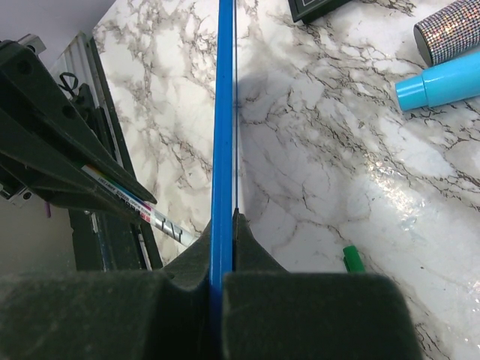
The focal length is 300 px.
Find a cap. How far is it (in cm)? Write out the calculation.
Pixel: (410, 90)
Opposite edges: (408, 79), (414, 108)
Span in the image = sqrt((414 - 408)^2 + (108 - 79)^2) = 30 px
True span ≈ 2.4 cm
Depth = focal length * true span / span in the image = 300 * 2.4 / 30 = 24.0 cm
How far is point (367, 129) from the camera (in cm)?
27.4
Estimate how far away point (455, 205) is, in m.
0.222
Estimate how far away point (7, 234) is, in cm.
60.8
